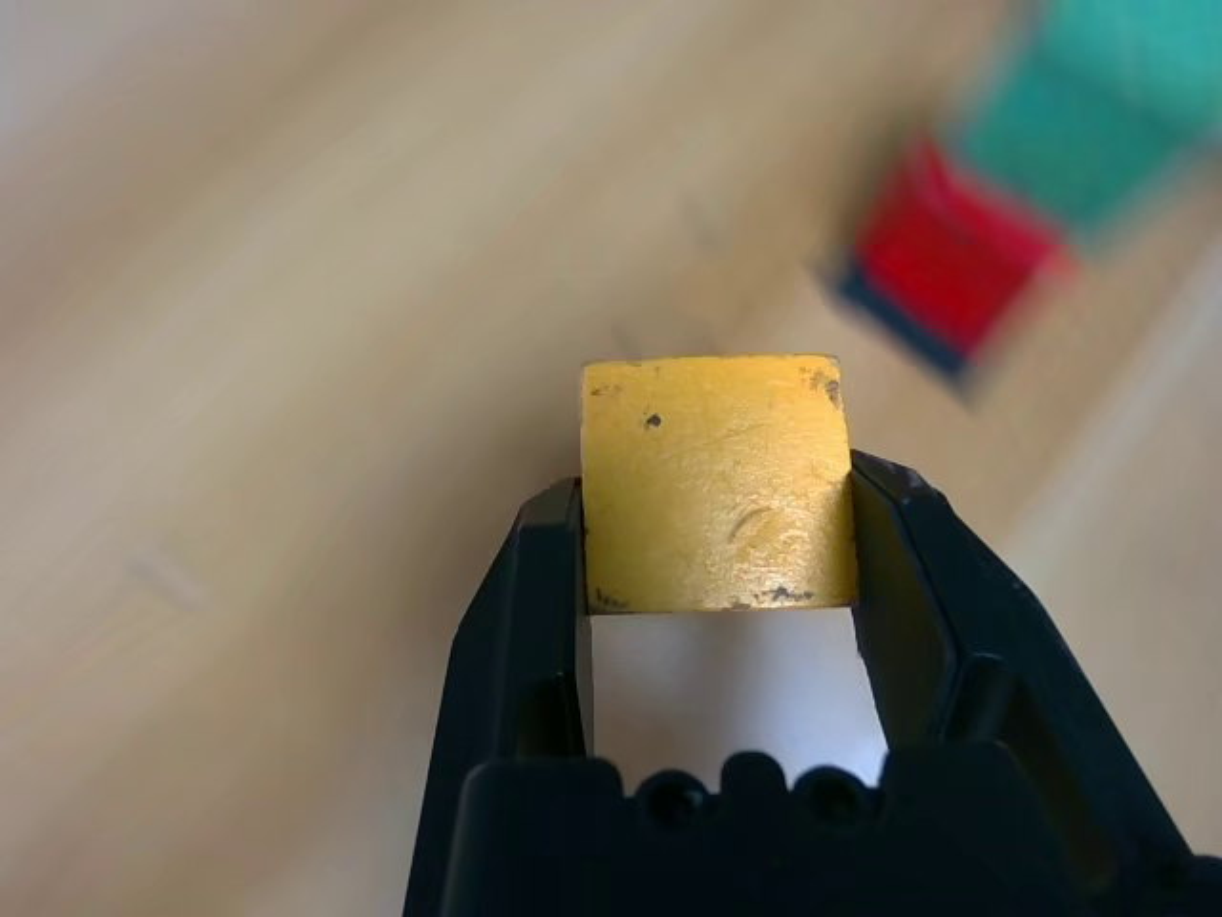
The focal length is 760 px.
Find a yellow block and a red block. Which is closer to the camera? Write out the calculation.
Yellow block: at (715, 457), depth ≈ 11.6 cm
Red block: at (948, 247), depth ≈ 18.1 cm
Depths: 11.6 < 18.1
Closer to the camera: yellow block
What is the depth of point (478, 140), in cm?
21.9
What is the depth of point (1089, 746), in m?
0.069
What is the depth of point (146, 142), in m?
0.215
